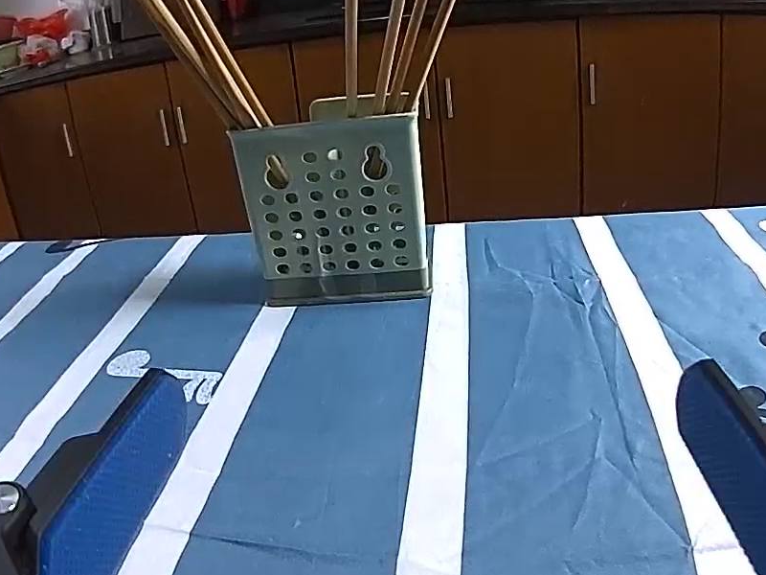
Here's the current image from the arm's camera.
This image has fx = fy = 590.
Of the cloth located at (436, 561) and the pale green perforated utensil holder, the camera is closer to the cloth.
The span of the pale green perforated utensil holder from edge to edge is 131 millimeters.
